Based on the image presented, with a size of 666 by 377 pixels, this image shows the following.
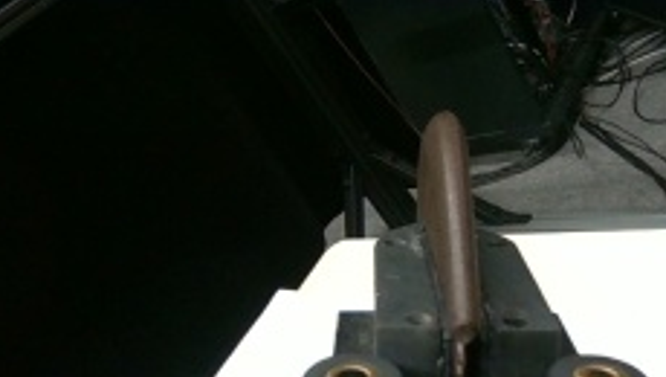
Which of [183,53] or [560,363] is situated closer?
[560,363]

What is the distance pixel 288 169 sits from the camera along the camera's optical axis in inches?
66.07

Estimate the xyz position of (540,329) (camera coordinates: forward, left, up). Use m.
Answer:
(0.079, -0.027, -0.018)

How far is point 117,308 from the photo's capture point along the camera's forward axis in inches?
52.06

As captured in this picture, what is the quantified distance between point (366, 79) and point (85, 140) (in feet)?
2.19

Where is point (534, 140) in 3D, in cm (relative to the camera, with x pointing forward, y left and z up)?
(172.8, -56.3, 13.2)

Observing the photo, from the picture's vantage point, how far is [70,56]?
4.215 feet

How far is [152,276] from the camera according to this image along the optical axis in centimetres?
138.2

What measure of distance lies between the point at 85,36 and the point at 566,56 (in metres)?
1.29

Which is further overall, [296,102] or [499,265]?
[296,102]

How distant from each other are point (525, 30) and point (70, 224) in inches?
49.53

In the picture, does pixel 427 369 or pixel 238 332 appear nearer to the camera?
pixel 427 369

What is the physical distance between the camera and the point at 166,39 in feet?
4.71

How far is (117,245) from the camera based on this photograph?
1.33 metres

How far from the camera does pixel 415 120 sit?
1693 mm

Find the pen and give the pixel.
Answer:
(447, 242)

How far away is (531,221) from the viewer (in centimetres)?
157.8

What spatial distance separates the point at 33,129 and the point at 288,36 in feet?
1.87
